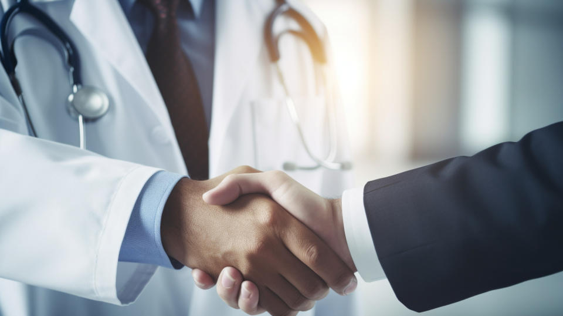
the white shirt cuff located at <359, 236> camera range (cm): 40.6
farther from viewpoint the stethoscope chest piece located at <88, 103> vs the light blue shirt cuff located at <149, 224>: stethoscope chest piece
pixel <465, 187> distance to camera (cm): 38.3
